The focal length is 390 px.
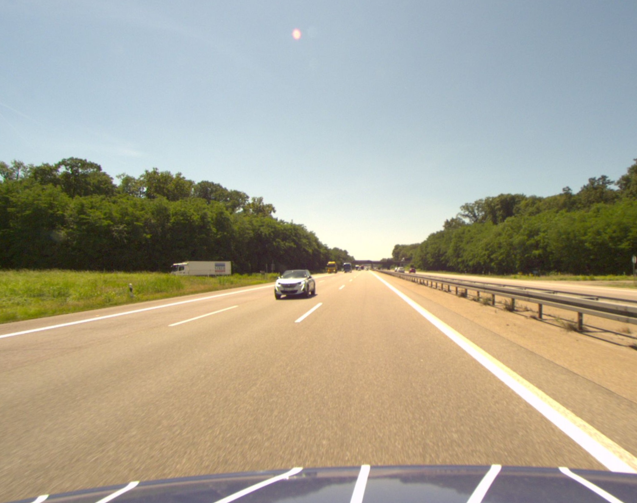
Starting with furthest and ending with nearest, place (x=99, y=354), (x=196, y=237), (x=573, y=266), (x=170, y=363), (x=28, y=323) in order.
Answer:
(x=196, y=237), (x=573, y=266), (x=28, y=323), (x=99, y=354), (x=170, y=363)

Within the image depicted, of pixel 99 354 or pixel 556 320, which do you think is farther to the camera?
pixel 556 320

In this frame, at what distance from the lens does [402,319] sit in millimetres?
11669

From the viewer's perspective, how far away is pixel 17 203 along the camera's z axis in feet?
234

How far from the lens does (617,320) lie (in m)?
6.16

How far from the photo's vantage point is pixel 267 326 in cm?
1156

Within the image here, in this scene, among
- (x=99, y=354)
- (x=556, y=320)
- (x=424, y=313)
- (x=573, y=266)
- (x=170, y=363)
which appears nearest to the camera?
(x=170, y=363)

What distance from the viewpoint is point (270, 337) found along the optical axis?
9.62 meters

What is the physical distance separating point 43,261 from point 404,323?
7557cm

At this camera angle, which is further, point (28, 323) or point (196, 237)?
point (196, 237)

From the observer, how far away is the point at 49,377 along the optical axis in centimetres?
699

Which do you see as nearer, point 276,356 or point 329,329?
point 276,356

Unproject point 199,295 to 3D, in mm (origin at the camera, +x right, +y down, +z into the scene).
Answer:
(-8068, 3179, 28402)

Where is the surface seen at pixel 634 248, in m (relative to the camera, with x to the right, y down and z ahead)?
(59.55, -0.67, 65.45)

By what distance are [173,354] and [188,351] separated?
12.5 inches

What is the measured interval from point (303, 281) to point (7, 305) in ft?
45.3

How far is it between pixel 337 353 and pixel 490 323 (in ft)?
16.9

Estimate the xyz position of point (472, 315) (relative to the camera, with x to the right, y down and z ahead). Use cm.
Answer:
(499, 206, 1164)

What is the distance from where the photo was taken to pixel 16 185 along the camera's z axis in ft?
241

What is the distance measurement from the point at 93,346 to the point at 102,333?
2.23 m

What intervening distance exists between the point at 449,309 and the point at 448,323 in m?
3.54

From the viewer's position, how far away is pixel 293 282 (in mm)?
20598

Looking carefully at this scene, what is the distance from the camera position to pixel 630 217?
6355cm
